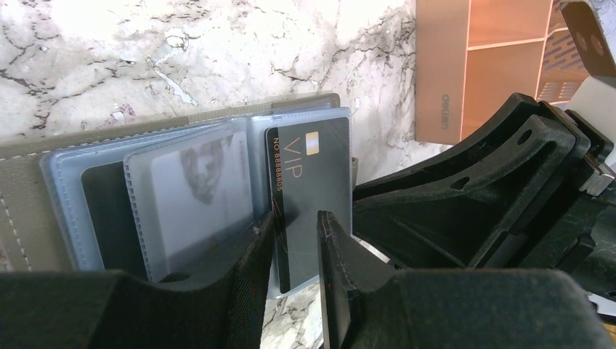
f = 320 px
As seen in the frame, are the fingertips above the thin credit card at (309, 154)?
No.
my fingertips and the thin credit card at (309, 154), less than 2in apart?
Yes.
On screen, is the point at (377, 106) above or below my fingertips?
Above.
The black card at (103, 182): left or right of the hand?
left
